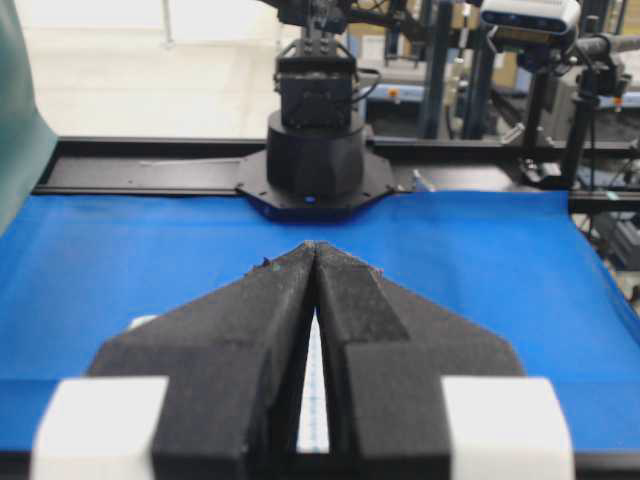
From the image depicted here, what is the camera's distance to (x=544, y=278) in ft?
2.23

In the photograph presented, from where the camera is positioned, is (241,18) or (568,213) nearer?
(568,213)

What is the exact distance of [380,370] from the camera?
0.07m

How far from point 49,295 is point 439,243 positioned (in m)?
0.43

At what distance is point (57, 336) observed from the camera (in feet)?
1.96

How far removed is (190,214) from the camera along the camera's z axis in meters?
0.80

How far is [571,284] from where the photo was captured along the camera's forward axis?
0.67 m

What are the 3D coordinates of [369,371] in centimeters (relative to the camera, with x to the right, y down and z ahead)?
(0.7, 1.5, 7.2)

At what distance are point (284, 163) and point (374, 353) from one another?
2.335 ft

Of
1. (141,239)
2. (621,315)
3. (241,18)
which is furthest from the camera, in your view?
(241,18)

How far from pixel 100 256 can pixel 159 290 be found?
0.332 ft

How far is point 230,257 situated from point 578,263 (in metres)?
0.39

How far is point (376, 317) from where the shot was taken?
91mm

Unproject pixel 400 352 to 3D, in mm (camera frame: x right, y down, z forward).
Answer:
(11, 14, 75)

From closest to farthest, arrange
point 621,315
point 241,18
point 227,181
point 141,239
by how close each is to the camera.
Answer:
point 621,315, point 141,239, point 227,181, point 241,18

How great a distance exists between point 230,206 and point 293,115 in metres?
0.15

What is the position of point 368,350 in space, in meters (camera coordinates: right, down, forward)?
(0.007, 0.014, 0.075)

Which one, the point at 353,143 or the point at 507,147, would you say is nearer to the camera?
the point at 353,143

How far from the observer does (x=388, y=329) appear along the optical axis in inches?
3.37

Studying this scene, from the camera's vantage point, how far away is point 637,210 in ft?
2.64

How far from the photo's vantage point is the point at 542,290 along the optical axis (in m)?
0.66

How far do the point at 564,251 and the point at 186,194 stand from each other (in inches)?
18.60
